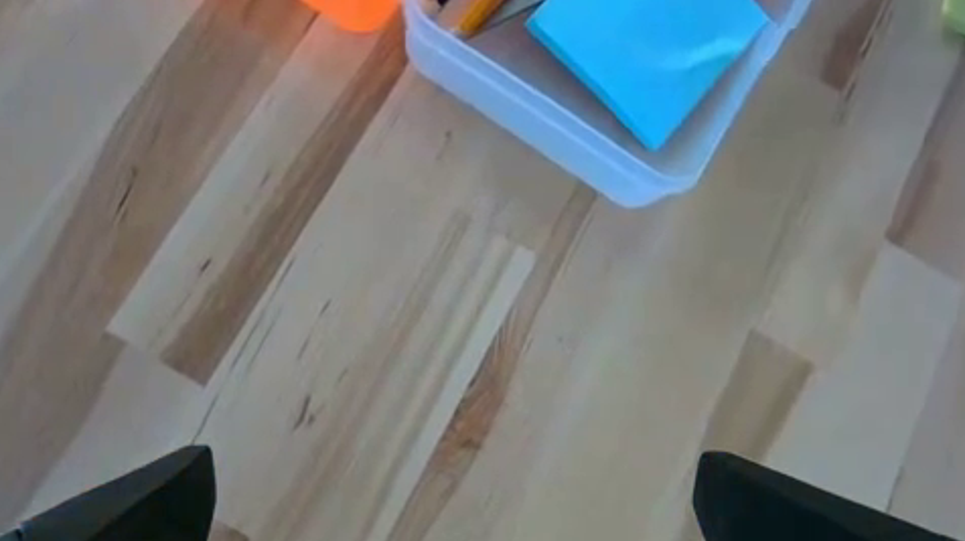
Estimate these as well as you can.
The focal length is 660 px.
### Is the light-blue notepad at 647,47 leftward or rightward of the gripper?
right

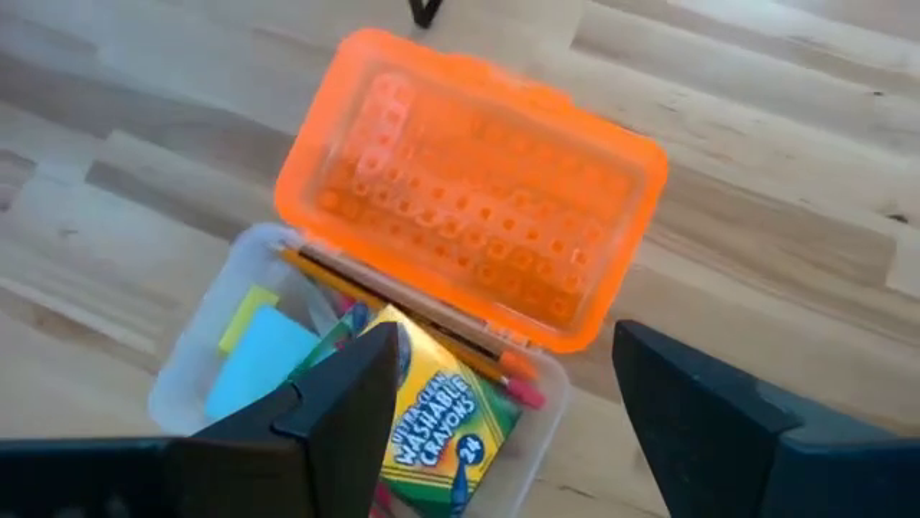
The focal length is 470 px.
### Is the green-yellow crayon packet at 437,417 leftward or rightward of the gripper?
left

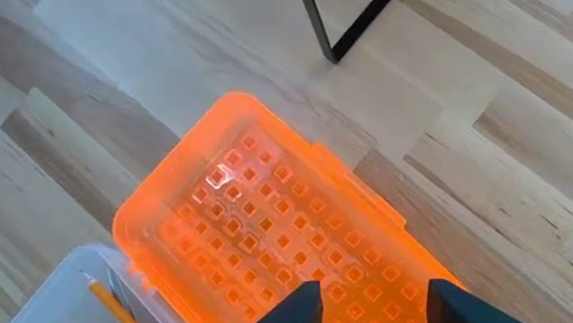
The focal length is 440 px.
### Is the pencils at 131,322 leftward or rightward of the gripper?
left

